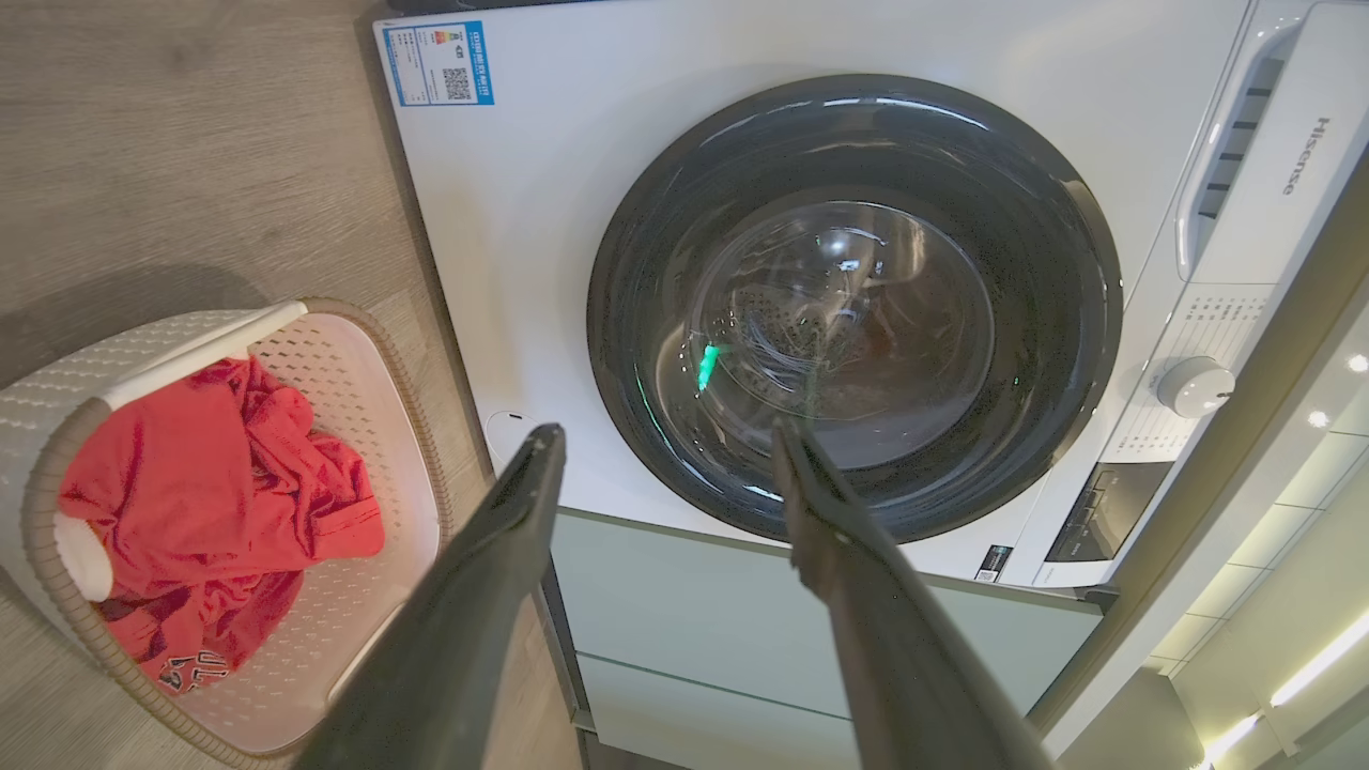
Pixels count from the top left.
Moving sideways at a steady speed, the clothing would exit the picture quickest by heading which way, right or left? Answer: left
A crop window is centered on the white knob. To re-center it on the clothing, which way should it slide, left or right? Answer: left
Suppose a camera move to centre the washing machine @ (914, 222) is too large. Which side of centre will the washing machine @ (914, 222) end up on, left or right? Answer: left
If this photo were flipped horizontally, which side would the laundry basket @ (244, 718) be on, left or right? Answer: right
